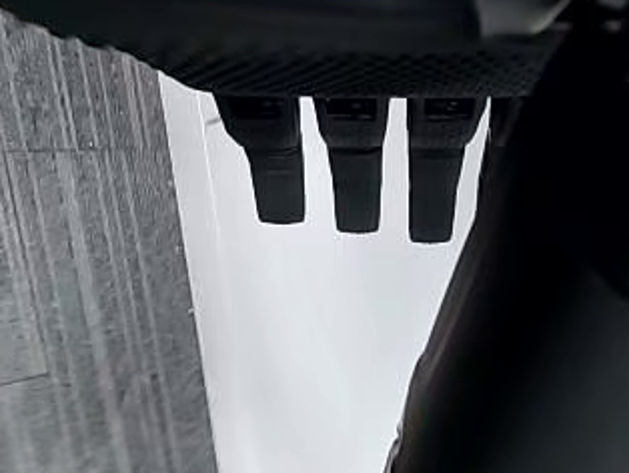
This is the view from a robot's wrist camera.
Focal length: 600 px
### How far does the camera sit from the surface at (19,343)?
It's 60.5 cm away.

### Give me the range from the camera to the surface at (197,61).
Close to 7.0 cm.

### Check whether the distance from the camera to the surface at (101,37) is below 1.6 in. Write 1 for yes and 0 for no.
0

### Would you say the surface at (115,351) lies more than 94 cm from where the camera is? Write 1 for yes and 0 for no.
0

